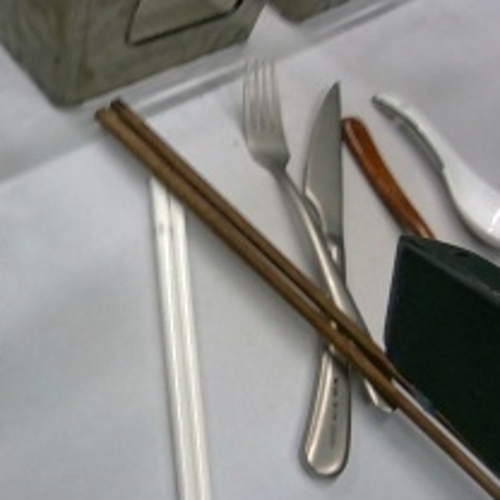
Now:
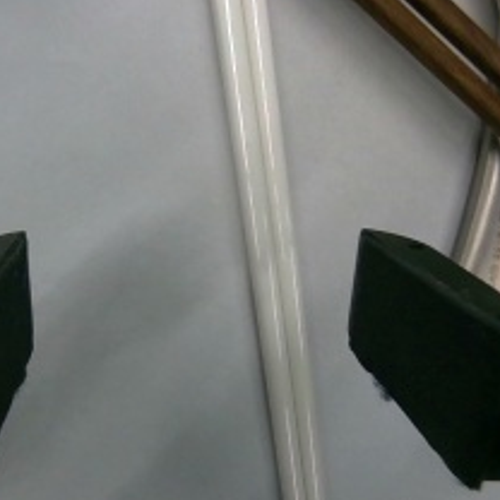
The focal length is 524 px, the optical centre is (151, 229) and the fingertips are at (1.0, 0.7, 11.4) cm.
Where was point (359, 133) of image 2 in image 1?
[243, 332]
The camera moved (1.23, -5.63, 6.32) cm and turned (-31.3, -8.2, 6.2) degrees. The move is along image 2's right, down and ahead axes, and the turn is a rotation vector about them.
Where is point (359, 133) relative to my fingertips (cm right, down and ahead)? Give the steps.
In image 1: (243, 332)
Lens distortion: small
Corrected for the turn = (243, 332) rotated by (31.3, 8.2, -6.2) degrees = (327, 18)
Shift in y = 18 - 133 = -115 px
Pixels from centre = 18 - 229 = -211 px
Depth = (focal length × move down - pixels from centre × move ahead) / shift = (524 × (-5.63) - (-211) × 6.32) / (-115) = (-2950.12 - (-1333.52)) / (-115) = -1616.6 / (-115) = 14.1 cm
Right of the camera = (x - centre x) × depth / focal length = (359 - 151) × 14.1 / 524 = 5.6 cm
Down from the camera = (y - centre y) × depth / focal length = (133 - 229) × 14.1 / 524 = -2.6 cm
Offset = (right, down, depth) - fingertips = (5.6, -2.6, 14.1) - (1.0, 0.7, 11.4) = (4.6, -3.3, 2.7) cm
Would closing now pinch that exact spot? no
